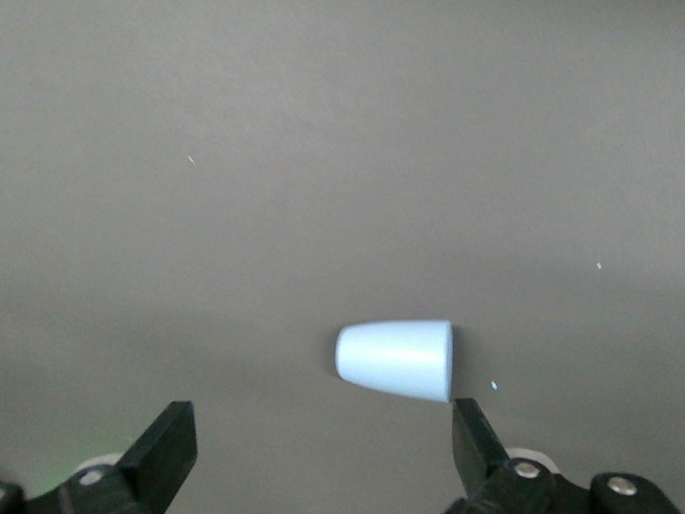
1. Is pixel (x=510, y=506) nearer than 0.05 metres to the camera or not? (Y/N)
N.
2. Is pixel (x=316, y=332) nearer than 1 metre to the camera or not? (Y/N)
Y.
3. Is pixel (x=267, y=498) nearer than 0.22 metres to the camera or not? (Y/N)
N.
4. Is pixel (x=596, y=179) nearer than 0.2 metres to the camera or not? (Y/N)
N.
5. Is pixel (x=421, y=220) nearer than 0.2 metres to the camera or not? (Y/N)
N.
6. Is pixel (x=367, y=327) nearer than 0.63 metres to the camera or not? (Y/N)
Y.
